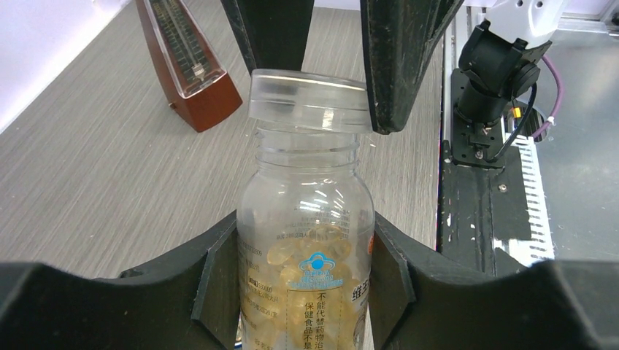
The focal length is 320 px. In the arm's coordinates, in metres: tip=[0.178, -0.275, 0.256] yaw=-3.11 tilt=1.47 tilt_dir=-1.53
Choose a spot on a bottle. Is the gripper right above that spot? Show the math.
Bottle: pixel (306, 207)
Going straight down, the gripper lands at: (302, 214)
Gap right in the image ≈ 0.006 m
Gap up in the image ≈ -0.023 m, ignoring height (the point only appears above the landing spot because of the viewpoint)
Image right, in the arm's axes = (cos(yaw), sin(yaw)) = (cos(-3.11), sin(-3.11)) = (-1.000, -0.032)
Image up, in the arm's axes = (-sin(yaw), cos(yaw)) = (0.032, -1.000)
Move = gap right × image right + gap up × image up = 0.006 × (-1.000, -0.032) + (-0.023) × (0.032, -1.000) = (-0.007, 0.023) m
New position = tip + move = (0.178, -0.275) + (-0.007, 0.023) = (0.171, -0.252) m
Length of the move = √((-0.007)² + 0.023²) = 0.024 m
Lined up (within 0.02 m)? 0.024 ≥ 0.02, so no
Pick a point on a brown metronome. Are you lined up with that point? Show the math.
Brown metronome: pixel (201, 91)
Going straight down, the gripper lands at: (302, 214)
Gap right in the image ≈ -0.168 m
Gap up in the image ≈ 0.292 m
Image right, in the arm's axes = (cos(yaw), sin(yaw)) = (cos(-3.11), sin(-3.11)) = (-1.000, -0.032)
Image up, in the arm's axes = (-sin(yaw), cos(yaw)) = (0.032, -1.000)
Move = gap right × image right + gap up × image up = -0.168 × (-1.000, -0.032) + 0.292 × (0.032, -1.000) = (0.177, -0.287) m
New position = tip + move = (0.178, -0.275) + (0.177, -0.287) = (0.355, -0.562) m
Length of the move = √(0.177² + (-0.287)²) = 0.337 m
Lined up (within 0.02 m)? 0.337 ≥ 0.02, so no
